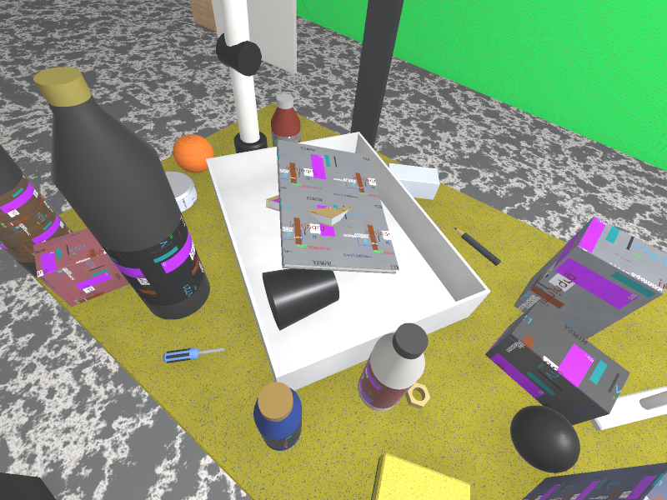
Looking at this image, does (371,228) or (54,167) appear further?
(371,228)

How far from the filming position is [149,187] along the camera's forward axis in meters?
0.303

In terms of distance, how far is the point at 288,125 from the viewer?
0.588 metres

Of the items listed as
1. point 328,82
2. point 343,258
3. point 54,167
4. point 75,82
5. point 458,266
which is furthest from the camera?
point 328,82

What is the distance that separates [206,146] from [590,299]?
2.173ft

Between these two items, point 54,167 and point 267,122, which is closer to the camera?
point 54,167

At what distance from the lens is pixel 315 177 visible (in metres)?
0.522

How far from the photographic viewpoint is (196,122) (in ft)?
6.351

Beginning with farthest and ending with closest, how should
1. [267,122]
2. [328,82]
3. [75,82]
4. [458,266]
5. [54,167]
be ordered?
[328,82] > [267,122] > [458,266] > [54,167] > [75,82]

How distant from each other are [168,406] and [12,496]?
0.697 m

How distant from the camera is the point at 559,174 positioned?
1909 millimetres

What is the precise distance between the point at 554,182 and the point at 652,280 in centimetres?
178.1

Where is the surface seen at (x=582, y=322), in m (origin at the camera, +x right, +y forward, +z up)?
(0.344, 0.450, -0.100)

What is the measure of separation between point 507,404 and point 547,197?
1.705 meters

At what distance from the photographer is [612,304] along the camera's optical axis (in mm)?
408

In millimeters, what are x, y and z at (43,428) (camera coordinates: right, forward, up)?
(-827, 929, -511)

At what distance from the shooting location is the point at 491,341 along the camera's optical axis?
0.476m

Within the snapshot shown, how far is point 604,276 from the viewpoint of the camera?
395 millimetres

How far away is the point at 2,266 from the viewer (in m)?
1.240

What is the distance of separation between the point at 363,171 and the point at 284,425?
41.5cm

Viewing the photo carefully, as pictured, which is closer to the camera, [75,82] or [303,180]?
[75,82]

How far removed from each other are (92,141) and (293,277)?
0.247m

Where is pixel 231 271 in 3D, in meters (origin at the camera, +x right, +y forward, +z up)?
(-0.162, 0.515, -0.034)
